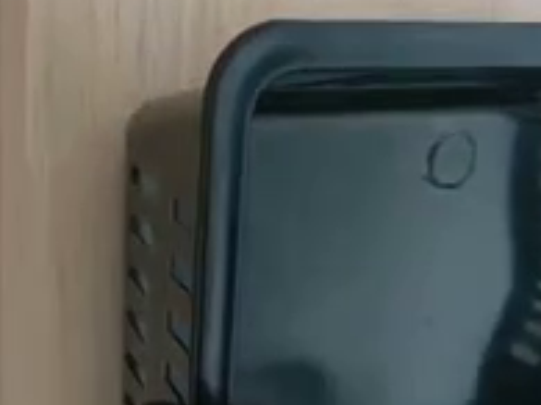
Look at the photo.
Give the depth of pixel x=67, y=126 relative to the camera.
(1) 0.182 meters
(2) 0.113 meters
(1)
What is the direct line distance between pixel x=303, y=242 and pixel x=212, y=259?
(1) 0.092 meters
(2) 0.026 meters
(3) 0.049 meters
(1)
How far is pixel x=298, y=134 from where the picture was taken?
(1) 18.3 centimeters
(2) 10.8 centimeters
(1)
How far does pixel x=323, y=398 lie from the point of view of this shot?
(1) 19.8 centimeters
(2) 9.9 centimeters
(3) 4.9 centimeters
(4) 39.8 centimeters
(1)
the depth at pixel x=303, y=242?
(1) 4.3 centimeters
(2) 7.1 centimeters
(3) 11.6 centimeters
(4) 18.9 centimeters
(4)
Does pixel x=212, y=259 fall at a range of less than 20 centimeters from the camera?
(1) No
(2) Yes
(2)
